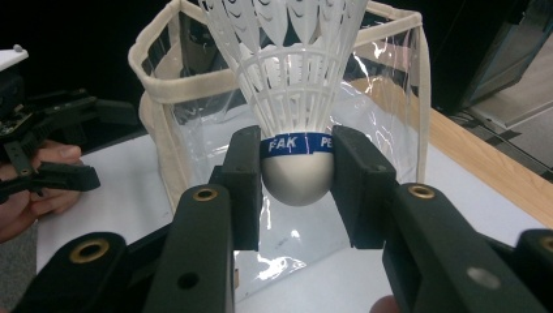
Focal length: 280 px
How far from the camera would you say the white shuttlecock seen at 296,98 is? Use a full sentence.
The white shuttlecock seen at 296,98 lies at roughly 10.4 cm from the camera.
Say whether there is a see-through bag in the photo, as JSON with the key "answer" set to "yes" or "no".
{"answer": "yes"}
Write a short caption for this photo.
Black gripper holding a shuttlecock
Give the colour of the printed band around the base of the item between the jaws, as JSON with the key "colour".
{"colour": "blue"}
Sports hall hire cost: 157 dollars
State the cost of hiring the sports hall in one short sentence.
Hiring the sports hall costs 157 dollars.
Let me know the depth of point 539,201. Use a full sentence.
Measured from the camera, point 539,201 is 35.8 cm away.
